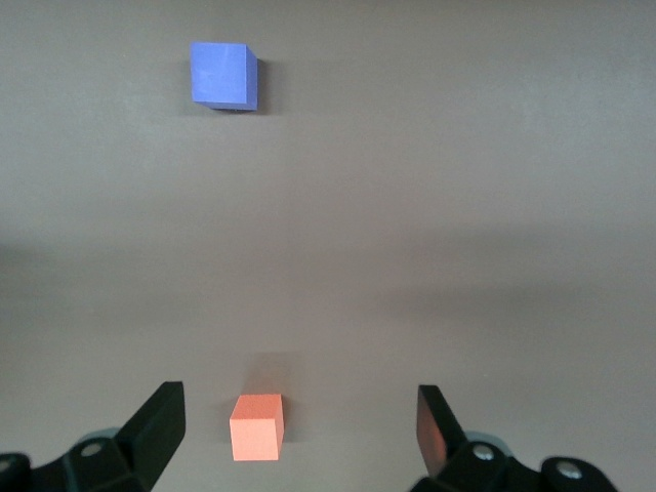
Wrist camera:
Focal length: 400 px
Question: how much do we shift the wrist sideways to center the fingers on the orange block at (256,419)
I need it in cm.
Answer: 8.2 cm to the left.

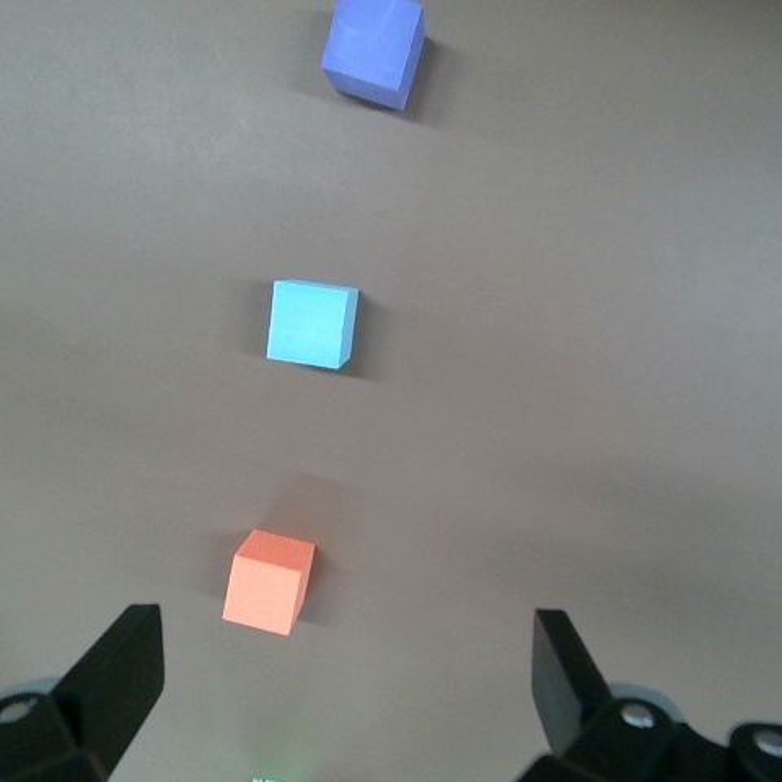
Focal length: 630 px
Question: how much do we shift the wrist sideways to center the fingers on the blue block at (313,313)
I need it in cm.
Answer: 4.9 cm to the left.

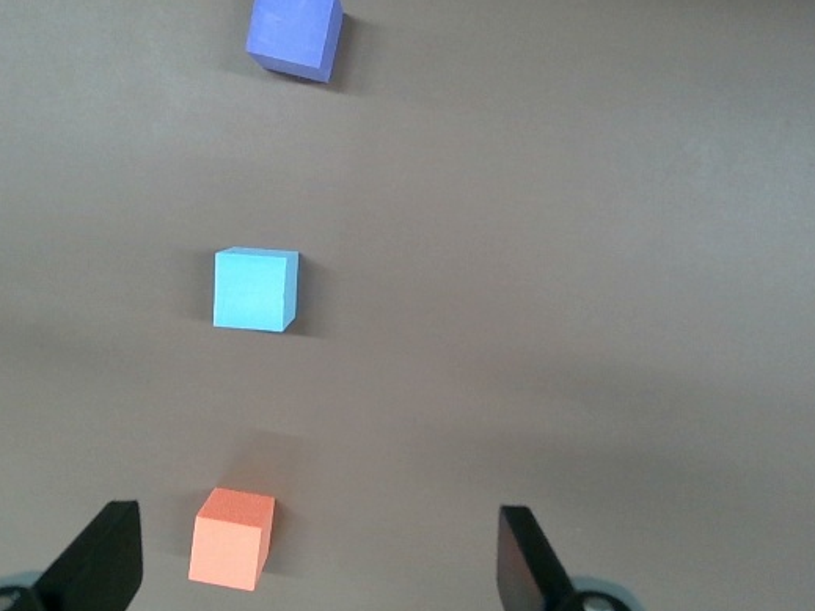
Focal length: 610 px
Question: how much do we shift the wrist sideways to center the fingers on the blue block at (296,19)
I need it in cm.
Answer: 3.8 cm to the left.

